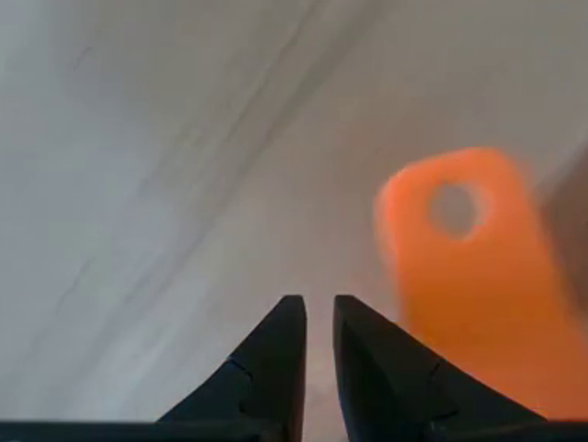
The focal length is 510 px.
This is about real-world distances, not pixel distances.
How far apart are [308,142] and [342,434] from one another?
103 millimetres

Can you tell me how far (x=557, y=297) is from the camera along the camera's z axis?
15.3 cm

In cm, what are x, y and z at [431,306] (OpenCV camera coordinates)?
(4.2, 2.6, 15.5)

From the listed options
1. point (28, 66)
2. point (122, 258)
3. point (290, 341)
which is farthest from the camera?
point (122, 258)

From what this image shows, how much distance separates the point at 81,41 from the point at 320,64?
6.2cm

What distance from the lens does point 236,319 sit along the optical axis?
0.158m

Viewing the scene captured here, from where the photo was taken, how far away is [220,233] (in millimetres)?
148

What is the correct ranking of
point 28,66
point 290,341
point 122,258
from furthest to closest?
1. point 122,258
2. point 28,66
3. point 290,341

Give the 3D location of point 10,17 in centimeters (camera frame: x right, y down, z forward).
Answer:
(-7.3, -5.2, 12.7)

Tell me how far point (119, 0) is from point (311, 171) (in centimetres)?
6.5

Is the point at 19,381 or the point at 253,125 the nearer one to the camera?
the point at 253,125

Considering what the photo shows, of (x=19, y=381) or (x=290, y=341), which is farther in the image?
(x=19, y=381)

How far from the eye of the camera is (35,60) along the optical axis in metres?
0.130

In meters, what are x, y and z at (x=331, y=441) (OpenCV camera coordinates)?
(0.013, 0.077, 0.176)

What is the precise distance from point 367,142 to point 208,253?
56 millimetres

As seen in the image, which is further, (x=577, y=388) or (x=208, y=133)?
(x=577, y=388)

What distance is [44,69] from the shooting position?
13.1 cm

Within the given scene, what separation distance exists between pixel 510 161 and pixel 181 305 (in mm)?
104

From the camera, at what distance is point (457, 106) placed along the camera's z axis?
13.4 cm

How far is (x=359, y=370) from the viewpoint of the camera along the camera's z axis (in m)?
0.083

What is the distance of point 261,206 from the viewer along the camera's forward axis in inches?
5.68

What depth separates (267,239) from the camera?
0.486ft

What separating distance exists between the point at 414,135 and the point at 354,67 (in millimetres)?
24
